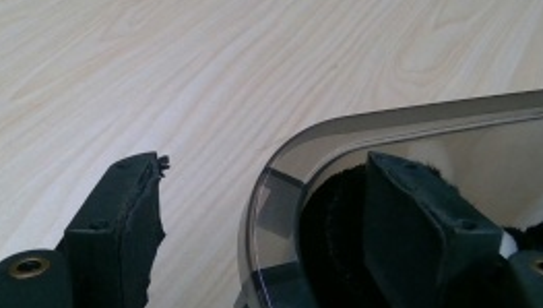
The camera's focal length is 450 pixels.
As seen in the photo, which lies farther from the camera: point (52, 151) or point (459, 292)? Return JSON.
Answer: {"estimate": "point (52, 151)"}
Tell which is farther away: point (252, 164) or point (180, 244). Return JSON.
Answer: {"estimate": "point (252, 164)"}
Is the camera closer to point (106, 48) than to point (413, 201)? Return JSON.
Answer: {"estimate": false}
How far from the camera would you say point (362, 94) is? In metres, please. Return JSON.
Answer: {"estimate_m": 0.320}
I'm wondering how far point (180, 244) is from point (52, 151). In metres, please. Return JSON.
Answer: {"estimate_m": 0.089}
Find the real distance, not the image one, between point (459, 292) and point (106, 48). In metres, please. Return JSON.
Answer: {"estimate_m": 0.274}
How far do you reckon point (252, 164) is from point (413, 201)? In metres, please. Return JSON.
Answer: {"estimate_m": 0.185}
